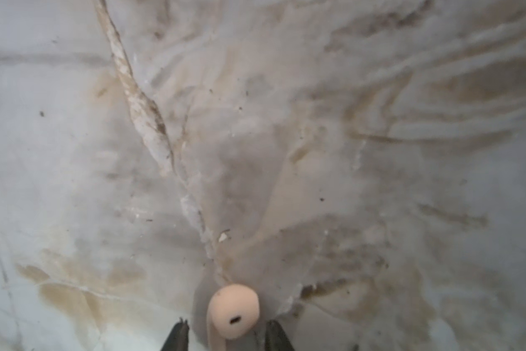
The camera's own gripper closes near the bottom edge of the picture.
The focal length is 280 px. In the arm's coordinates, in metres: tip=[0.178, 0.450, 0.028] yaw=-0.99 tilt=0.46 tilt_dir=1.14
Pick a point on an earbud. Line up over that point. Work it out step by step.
Earbud: at (234, 308)
Where the gripper would land: (225, 332)
Error right in the image ≈ 0.002 m
Error up in the image ≈ 0.008 m
Image right, in the arm's axes = (cos(yaw), sin(yaw)) = (cos(-0.99), sin(-0.99)) = (0.549, -0.836)
Image up, in the arm's axes = (-sin(yaw), cos(yaw)) = (0.836, 0.549)
Move = error right * image right + error up * image up = 0.002 * (0.549, -0.836) + 0.008 * (0.836, 0.549) = (0.008, 0.003) m
Target = tip + move = (0.178, 0.450) + (0.008, 0.003) = (0.186, 0.453) m
Distance to move = sqrt(0.008^2 + 0.003^2) = 0.009 m
Lined up before the move (within 0.02 m)? 0.009 < 0.02, so yes
